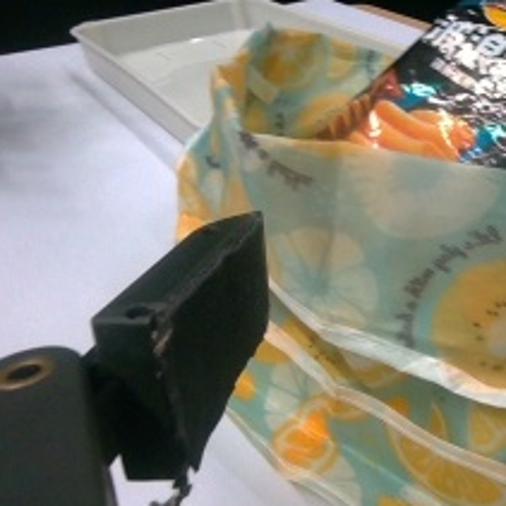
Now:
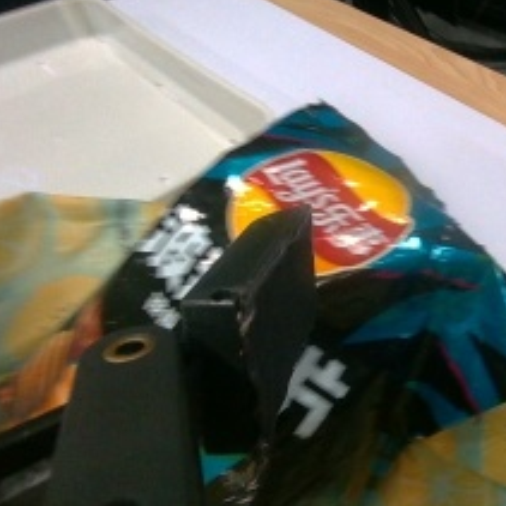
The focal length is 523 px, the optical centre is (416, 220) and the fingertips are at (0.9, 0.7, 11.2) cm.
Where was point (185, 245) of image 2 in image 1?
[458, 30]
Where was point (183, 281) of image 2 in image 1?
[459, 47]
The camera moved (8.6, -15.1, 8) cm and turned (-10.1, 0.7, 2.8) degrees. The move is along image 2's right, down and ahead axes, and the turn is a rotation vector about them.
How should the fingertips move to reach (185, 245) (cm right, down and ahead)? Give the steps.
In image 1: (458, 30)
Lens distortion: small
Without the rotation = (458, 30) rotated by (10.1, -0.7, -2.8) degrees = (442, -84)
Parallax in y = -84 − 245 = -329 px
Pixels from centre = -84 − 220 = -304 px
Depth = (focal length × move down − pixels from centre × move ahead) ÷ parallax = (523 × (-15.1) − (-304) × 8) ÷ (-329) = (-7897.3 − (-2432)) ÷ (-329) = -5465.3 ÷ (-329) = 16.6 cm
Right of the camera = (x − centre x) × depth ÷ focal length = (185 − 416) × 16.6 ÷ 523 = -7.3 cm
Down from the camera = (y − centre y) × depth ÷ focal length = (245 − 220) × 16.6 ÷ 523 = 0.8 cm
From the fingertips = (right, down, depth) − fingertips = (-7.3, 0.8, 16.6) − (0.9, 0.7, 11.2) = (-8.2, 0.1, 5.4) cm
Between the fingers? no
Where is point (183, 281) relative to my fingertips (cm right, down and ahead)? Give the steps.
In image 1: (459, 47)
Lens distortion: small
Without the rotation = (459, 47) rotated by (10.1, -0.7, -2.8) degrees = (444, -65)
Parallax in y = -65 − 281 = -346 px
Pixels from centre = -65 − 220 = -285 px
Depth = (focal length × move down − pixels from centre × move ahead) ÷ parallax = (523 × (-15.1) − (-285) × 8) ÷ (-346) = (-7897.3 − (-2280)) ÷ (-346) = -5617.3 ÷ (-346) = 16.2 cm
Right of the camera = (x − centre x) × depth ÷ focal length = (183 − 416) × 16.2 ÷ 523 = -7.2 cm
Down from the camera = (y − centre y) × depth ÷ focal length = (281 − 220) × 16.2 ÷ 523 = 1.9 cm
From the fingertips = (right, down, depth) − fingertips = (-7.2, 1.9, 16.2) − (0.9, 0.7, 11.2) = (-8.1, 1.2, 5.0) cm
Between the fingers? no
